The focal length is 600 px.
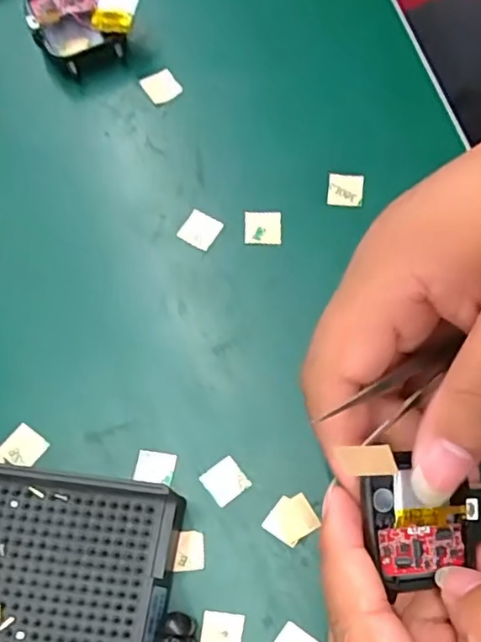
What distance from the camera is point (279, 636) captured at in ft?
0.66

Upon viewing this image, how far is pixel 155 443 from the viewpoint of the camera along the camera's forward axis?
24.4 cm

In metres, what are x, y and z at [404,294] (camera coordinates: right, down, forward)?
(0.047, -0.006, 0.174)

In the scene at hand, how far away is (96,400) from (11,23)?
0.651 feet

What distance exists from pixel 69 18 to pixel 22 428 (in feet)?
0.63

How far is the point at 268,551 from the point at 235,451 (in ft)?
0.14

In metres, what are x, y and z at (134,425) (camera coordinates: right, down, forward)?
(-0.042, 0.044, 0.250)

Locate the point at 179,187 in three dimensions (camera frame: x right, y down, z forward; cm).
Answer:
(-2.4, -5.3, 30.2)

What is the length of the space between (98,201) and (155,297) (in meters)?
0.06

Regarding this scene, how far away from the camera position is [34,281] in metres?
0.29

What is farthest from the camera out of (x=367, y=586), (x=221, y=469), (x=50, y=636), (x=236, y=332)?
(x=236, y=332)

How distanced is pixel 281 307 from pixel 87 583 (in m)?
0.14

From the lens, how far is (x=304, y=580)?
21.0cm

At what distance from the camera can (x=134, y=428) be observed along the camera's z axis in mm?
249

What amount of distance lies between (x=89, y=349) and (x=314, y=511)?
0.12m

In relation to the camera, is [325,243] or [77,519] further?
[325,243]

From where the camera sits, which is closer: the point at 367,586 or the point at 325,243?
the point at 367,586

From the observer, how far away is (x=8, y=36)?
353 mm

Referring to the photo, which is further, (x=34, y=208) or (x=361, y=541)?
(x=34, y=208)

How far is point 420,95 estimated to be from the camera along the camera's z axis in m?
0.31

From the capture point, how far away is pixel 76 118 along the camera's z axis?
12.74 inches

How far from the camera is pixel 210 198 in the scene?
0.30m

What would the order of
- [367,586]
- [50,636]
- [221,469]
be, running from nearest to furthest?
[367,586] → [50,636] → [221,469]
